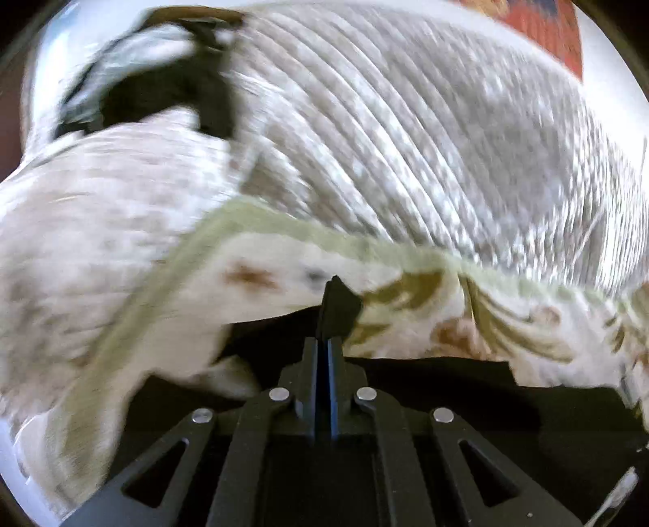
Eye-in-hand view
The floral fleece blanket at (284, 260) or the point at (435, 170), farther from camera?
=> The point at (435, 170), I'd say.
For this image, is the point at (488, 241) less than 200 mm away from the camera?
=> No
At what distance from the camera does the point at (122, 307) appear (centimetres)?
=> Its depth is about 19.2 cm.
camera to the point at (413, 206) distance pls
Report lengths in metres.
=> Looks like 0.395 m.
